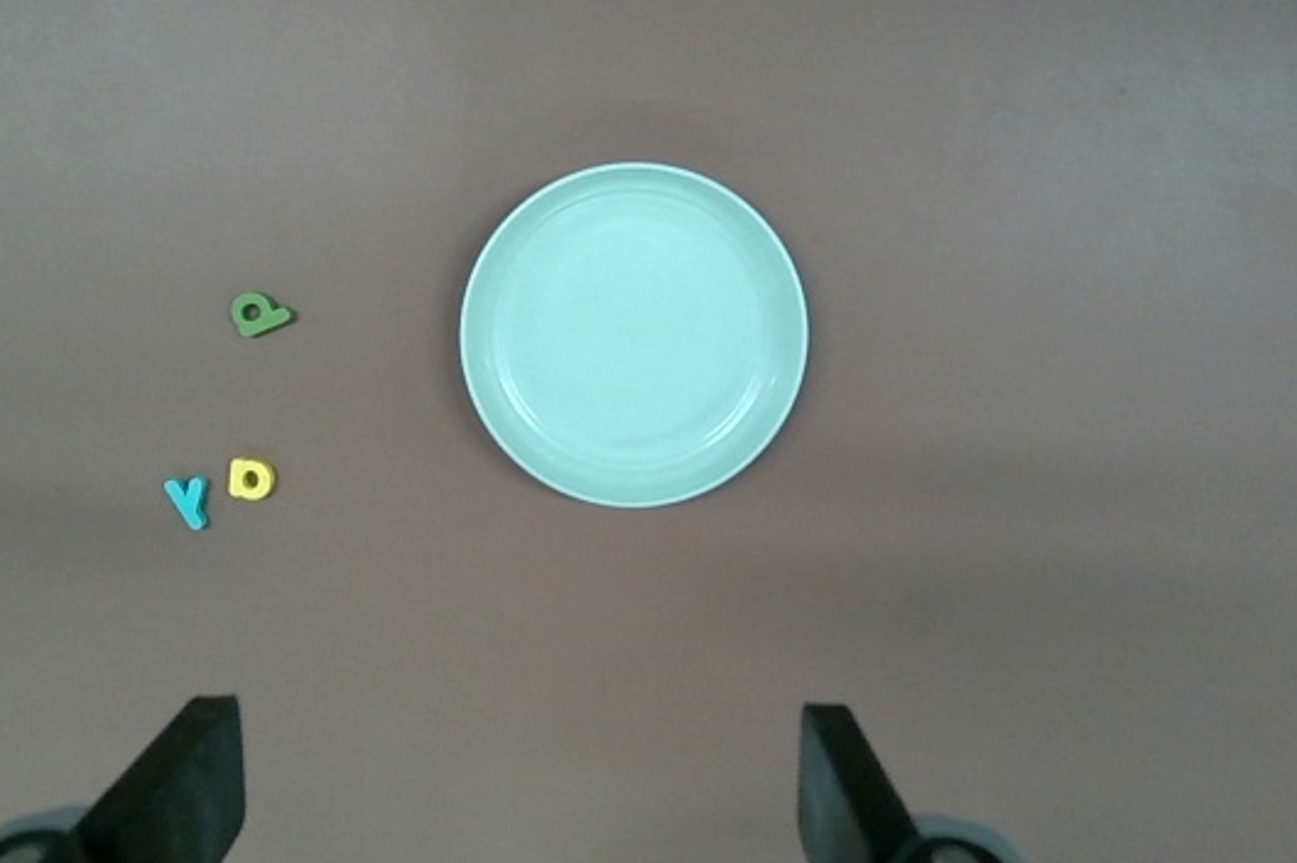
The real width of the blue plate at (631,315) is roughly 20 centimeters.
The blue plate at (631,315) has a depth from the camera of 56 centimeters.
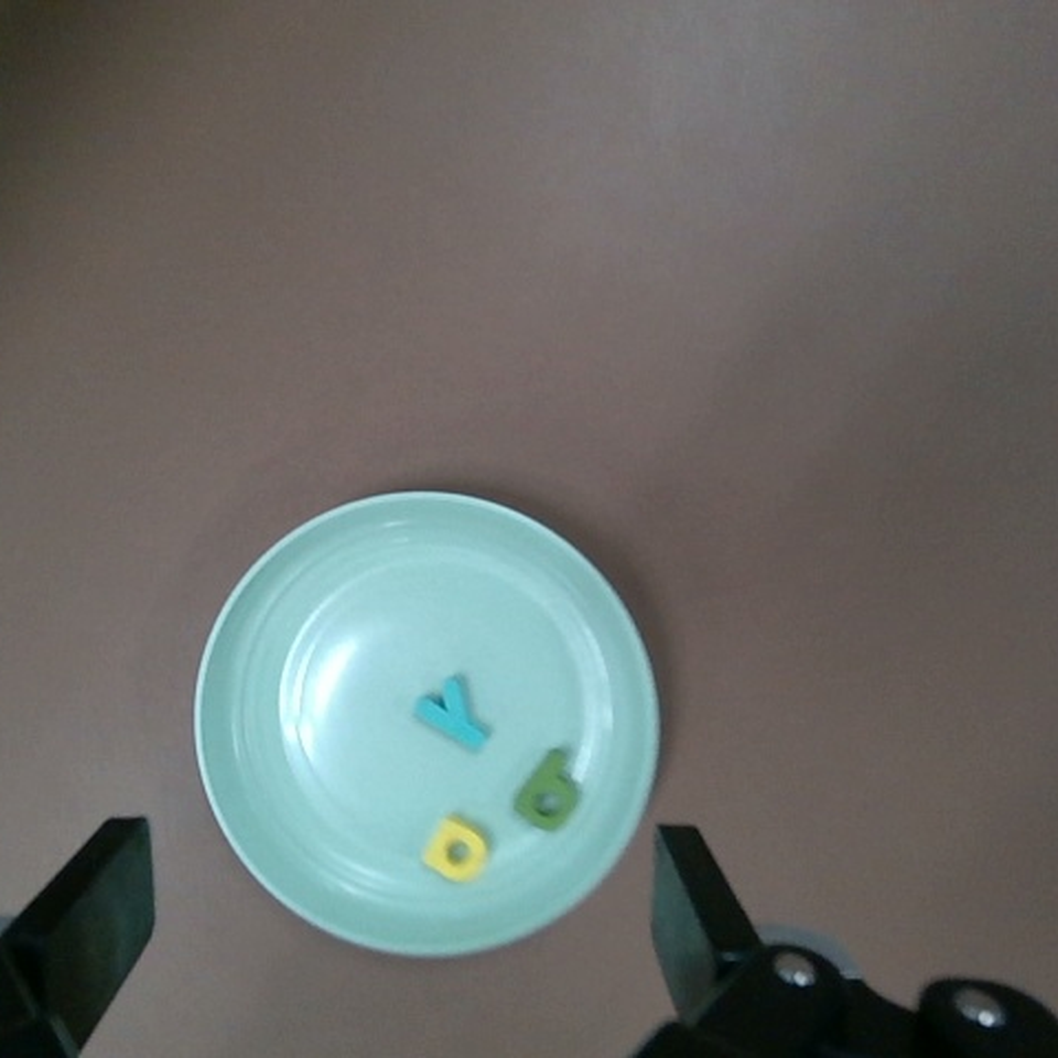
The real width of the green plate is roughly 20 centimeters.
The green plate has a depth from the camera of 38 centimeters.
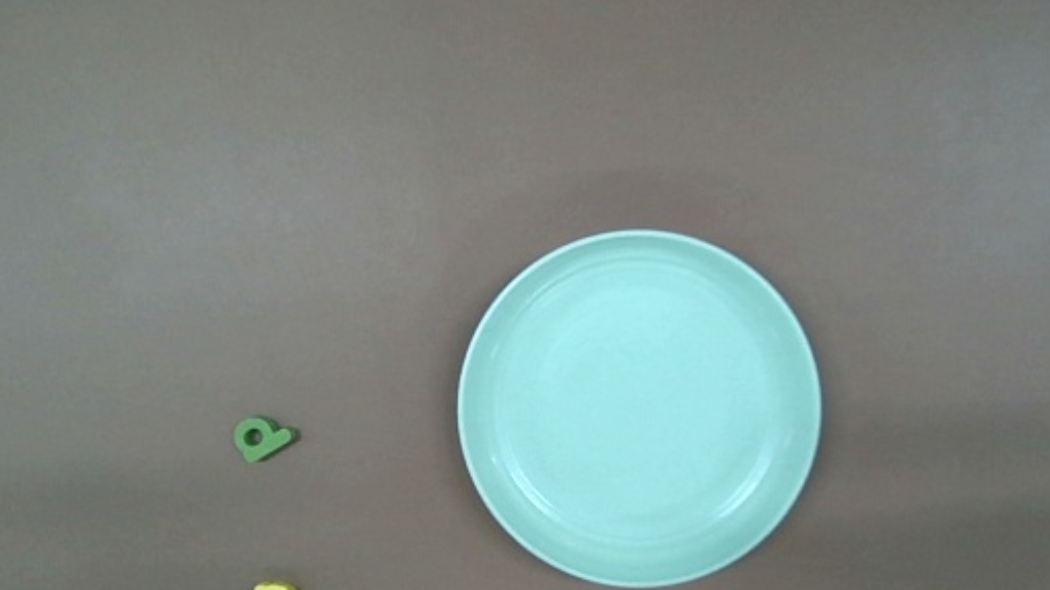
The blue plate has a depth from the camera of 45 centimeters.
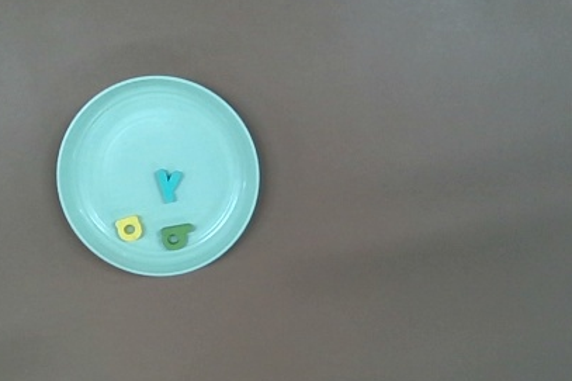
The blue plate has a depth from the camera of 55 centimeters.
